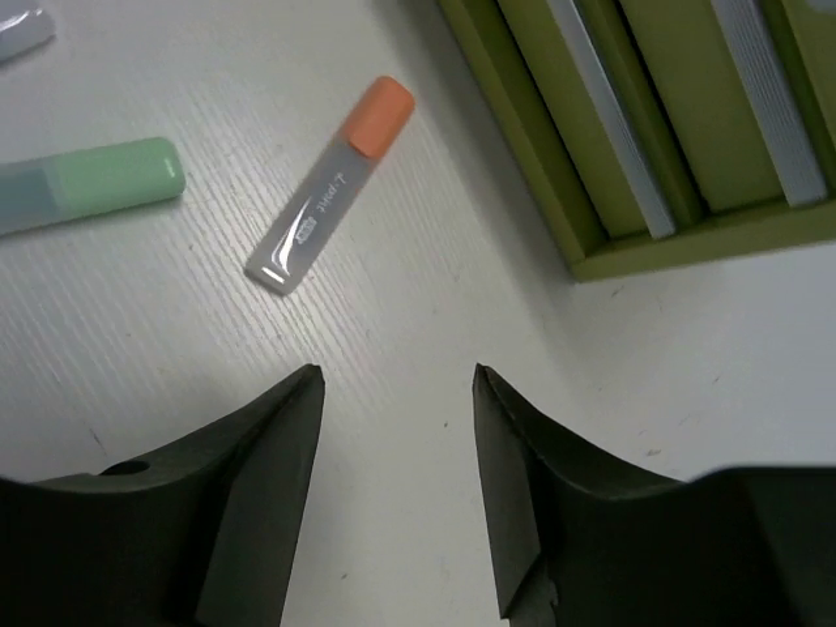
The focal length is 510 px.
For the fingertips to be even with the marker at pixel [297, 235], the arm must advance 9.6cm.
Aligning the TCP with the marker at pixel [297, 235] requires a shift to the left.
